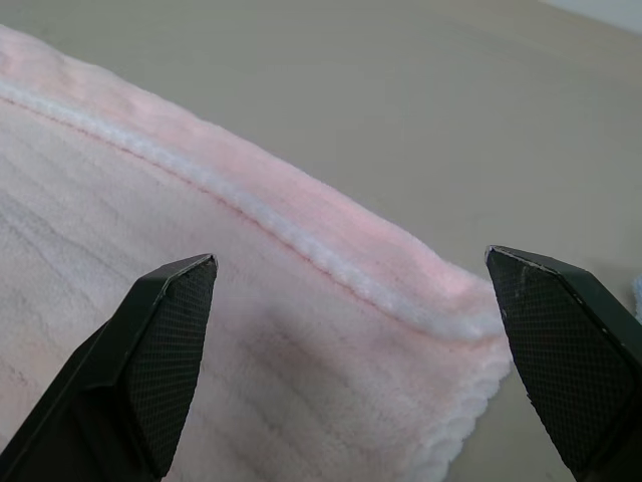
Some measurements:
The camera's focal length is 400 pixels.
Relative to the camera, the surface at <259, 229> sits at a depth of 0.164 m.
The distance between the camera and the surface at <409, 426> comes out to 0.117 m.
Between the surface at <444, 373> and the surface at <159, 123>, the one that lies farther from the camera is the surface at <159, 123>.
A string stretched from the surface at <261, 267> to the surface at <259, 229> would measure 0.020 m.
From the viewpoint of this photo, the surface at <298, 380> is 0.124 m away.
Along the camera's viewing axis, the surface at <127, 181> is 0.176 m out.
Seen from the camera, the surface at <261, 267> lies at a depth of 0.150 m.
